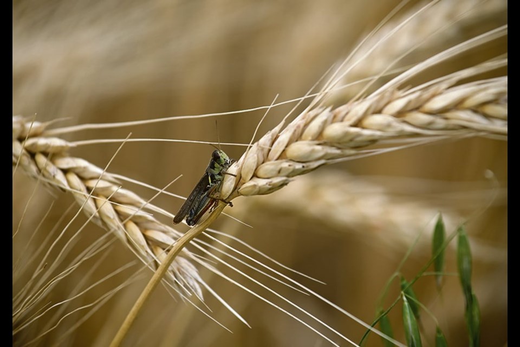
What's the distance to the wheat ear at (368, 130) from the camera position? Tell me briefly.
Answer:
About 0.170 m from the camera.
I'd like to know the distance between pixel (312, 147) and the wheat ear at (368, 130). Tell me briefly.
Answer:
Best guess: 0.015 m.
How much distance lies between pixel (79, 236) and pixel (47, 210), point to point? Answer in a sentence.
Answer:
It comes to 0.015 m.
